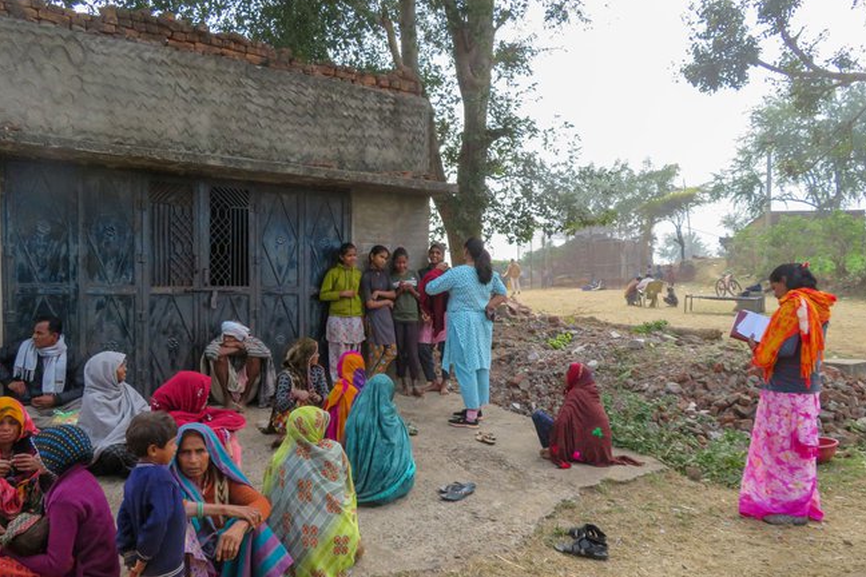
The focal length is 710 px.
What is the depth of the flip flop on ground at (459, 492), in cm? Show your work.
Endpoints: (438, 495), (475, 485)
Physical span ~ 28.5 cm
Span in pixels = sqrt((475 - 438)**2 + (495 - 485)**2) = 38 px
Depth = focal length * physical span / span in pixels = 710 * 28.5 / 38 = 532.5 cm
